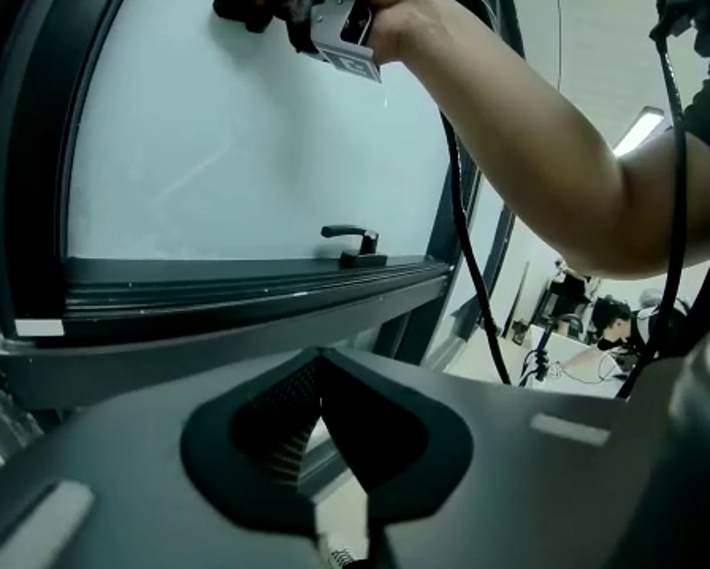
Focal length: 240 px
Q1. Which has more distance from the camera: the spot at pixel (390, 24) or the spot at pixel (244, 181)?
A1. The spot at pixel (244, 181)

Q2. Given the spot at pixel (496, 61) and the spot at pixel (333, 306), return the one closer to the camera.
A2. The spot at pixel (496, 61)

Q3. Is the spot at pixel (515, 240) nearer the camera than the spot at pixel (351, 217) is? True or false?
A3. False

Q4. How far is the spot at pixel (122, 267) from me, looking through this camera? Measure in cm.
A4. Approx. 16.0 centimetres

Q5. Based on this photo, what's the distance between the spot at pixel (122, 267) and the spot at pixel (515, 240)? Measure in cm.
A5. Approx. 367.8 centimetres

